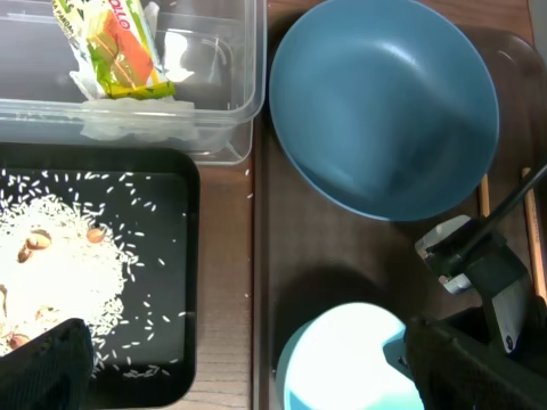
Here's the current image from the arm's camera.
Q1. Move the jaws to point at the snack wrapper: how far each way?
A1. Shift 9.8 cm to the left and 7.3 cm up.

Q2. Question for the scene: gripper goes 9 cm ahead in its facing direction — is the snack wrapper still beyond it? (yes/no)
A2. Yes.

